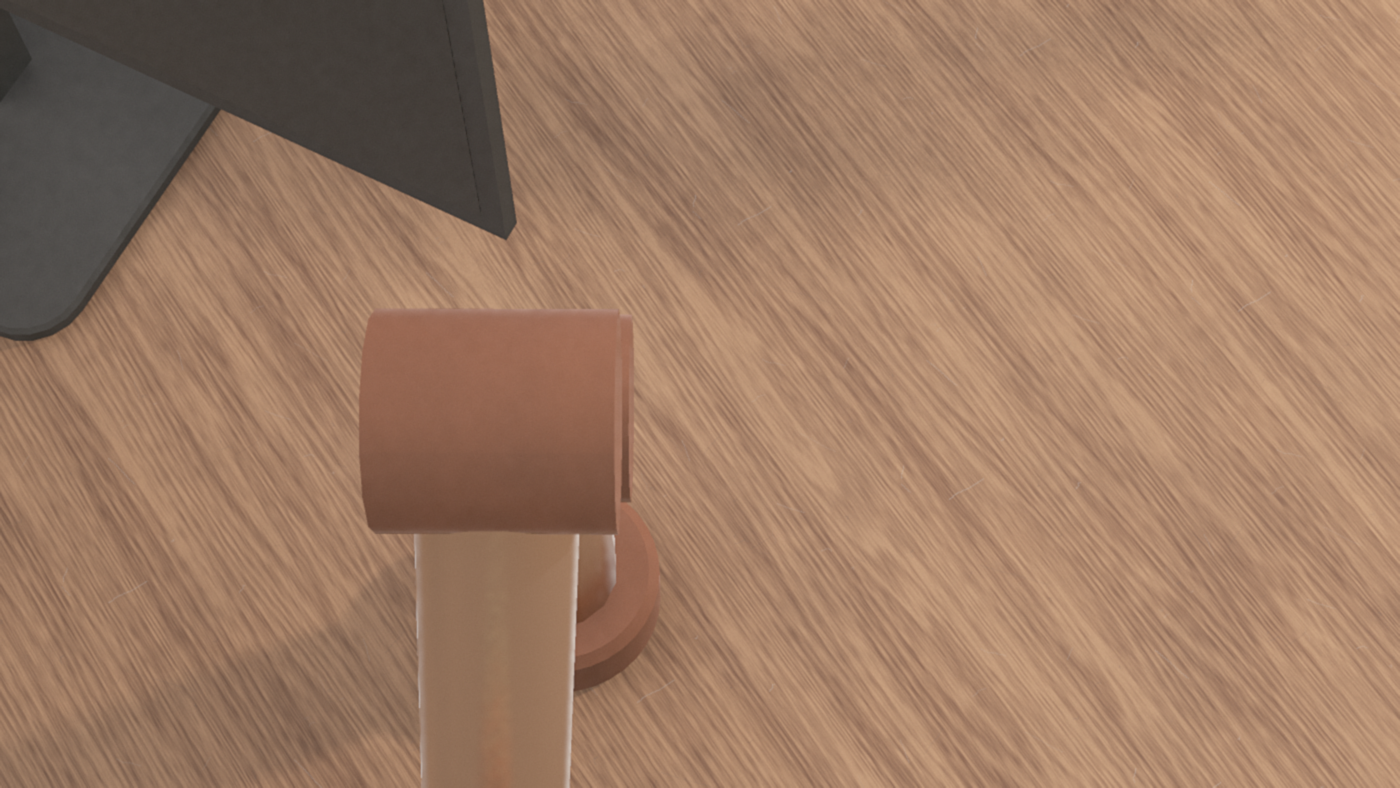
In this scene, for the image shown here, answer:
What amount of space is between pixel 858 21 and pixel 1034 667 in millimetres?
303

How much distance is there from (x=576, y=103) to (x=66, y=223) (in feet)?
0.728

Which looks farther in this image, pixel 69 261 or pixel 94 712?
pixel 69 261

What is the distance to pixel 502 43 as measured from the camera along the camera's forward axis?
993 mm

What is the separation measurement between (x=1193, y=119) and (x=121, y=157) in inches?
18.17

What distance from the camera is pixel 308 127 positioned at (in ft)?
2.643

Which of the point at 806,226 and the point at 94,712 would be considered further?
the point at 806,226

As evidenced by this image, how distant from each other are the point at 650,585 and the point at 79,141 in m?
0.323

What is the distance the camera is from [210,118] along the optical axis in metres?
0.971

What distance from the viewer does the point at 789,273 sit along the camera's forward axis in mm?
948

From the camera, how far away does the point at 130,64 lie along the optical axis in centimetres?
83.5

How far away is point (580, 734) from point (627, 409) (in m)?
0.222

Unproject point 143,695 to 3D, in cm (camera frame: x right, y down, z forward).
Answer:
(-21.6, 11.7, 87.3)

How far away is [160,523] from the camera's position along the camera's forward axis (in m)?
0.902

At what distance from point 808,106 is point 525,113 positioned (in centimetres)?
12.3

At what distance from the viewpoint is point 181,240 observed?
0.953 m

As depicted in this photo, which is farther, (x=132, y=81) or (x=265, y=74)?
(x=132, y=81)

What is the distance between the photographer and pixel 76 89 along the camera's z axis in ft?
3.187

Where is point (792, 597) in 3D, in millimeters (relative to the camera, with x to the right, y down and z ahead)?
(37, 80, 890)

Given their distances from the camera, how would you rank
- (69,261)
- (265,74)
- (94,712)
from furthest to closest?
(69,261) → (94,712) → (265,74)

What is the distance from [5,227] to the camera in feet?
3.097

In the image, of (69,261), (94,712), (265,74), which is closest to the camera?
(265,74)

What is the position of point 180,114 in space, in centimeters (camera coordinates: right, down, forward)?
(-22.3, -12.0, 96.6)
